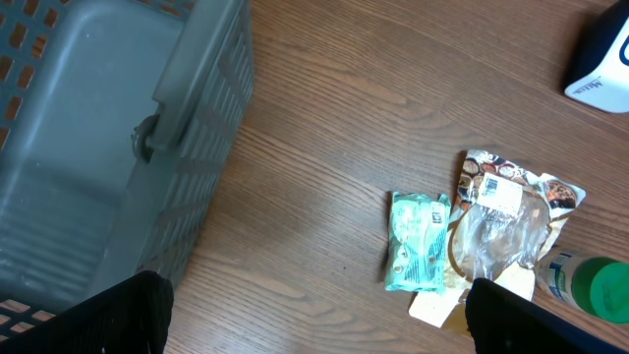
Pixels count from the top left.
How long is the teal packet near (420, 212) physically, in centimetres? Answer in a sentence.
The object referred to as the teal packet near (420, 212) is roughly 11.7 cm long.
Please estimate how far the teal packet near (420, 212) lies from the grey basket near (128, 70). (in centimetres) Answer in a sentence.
The segment joining the teal packet near (420, 212) and the grey basket near (128, 70) has a length of 39.4 cm.
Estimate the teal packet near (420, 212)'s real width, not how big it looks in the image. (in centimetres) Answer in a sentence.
A gripper closing on the teal packet near (420, 212) needs an opening of about 7.0 cm.
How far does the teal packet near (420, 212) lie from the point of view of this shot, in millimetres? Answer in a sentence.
From the lens, the teal packet near (420, 212) is about 389 mm away.
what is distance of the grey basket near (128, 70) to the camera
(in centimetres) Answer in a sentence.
Looking through the camera, the grey basket near (128, 70) is about 38.2 cm away.
